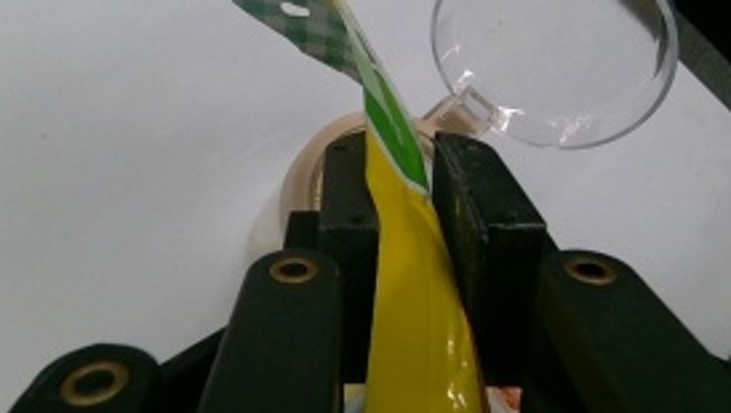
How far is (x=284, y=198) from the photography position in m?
0.29

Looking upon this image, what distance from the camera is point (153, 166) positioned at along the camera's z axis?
0.28 m

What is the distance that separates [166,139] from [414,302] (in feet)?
0.76

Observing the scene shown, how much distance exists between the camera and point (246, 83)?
30.7 cm

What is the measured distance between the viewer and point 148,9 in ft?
0.98

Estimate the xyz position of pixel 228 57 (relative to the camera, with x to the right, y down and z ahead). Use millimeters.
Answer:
(-75, -81, 308)

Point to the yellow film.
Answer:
[422, 361]

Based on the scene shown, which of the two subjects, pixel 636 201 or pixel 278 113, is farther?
pixel 636 201

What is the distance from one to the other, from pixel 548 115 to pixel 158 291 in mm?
185

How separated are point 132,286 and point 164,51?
123 millimetres

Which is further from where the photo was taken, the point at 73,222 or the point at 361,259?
the point at 73,222

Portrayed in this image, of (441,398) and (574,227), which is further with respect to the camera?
(574,227)

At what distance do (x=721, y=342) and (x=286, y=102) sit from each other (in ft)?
0.99

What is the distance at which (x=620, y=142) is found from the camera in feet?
1.26

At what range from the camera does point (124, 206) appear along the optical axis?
26.9 centimetres

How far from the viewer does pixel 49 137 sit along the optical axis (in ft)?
0.87

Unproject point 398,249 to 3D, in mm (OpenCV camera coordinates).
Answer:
(5, 6, 89)

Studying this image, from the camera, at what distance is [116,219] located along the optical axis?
0.875ft
